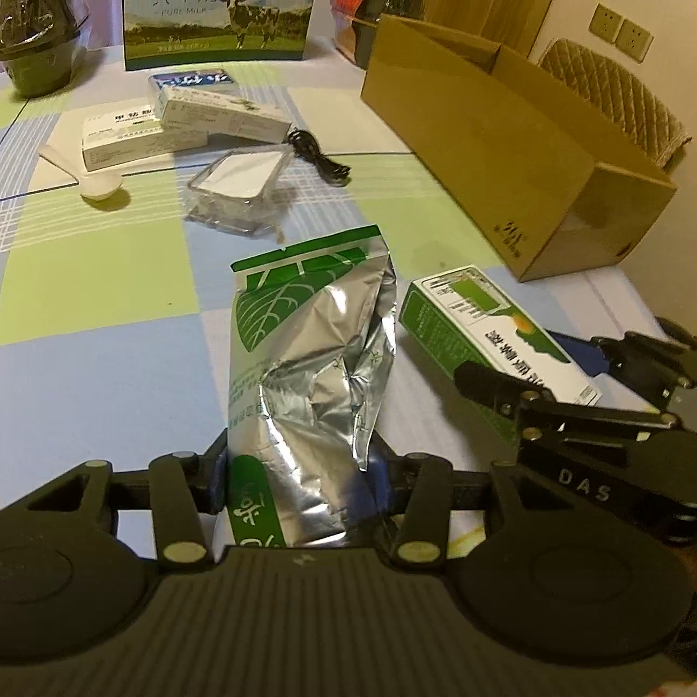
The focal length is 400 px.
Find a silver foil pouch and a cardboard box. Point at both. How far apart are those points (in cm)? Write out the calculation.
Silver foil pouch: at (314, 308), depth ≈ 14.3 cm
Cardboard box: at (552, 182), depth ≈ 24.0 cm
Offset across the image ≈ 21.1 cm
Depth offset = 24.0 − 14.3 = 9.7 cm
Straight-line distance = √(offset across the image² + depth offset²) = √(21.1² + 9.7²) = 23.2 cm
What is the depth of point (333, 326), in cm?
14.2
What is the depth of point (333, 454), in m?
0.123
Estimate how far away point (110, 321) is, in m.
0.230
